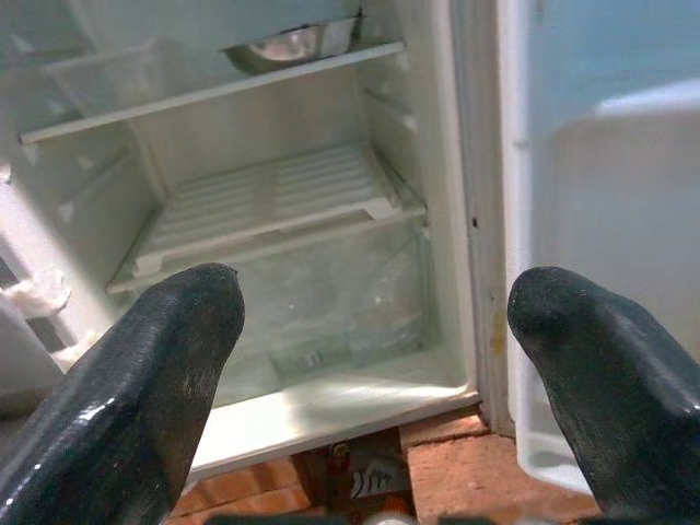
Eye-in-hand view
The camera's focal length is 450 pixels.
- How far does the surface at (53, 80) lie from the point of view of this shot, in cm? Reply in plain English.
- Seen from the camera, the surface at (53, 80) lies at a depth of 40.6 cm.
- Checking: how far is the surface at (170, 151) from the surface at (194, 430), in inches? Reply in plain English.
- In the real scene, the surface at (170, 151) and the surface at (194, 430) are separated by 27.1 in, point to point.
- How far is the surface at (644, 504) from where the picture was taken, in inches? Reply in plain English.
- From where the picture was taken, the surface at (644, 504) is about 2.6 in away.
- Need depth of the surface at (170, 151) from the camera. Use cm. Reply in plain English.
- The distance from the camera to the surface at (170, 151) is 68.8 cm.
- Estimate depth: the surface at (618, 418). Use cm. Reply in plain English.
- In this image, the depth of the surface at (618, 418) is roughly 6.8 cm.
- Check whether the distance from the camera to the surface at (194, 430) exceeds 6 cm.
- yes
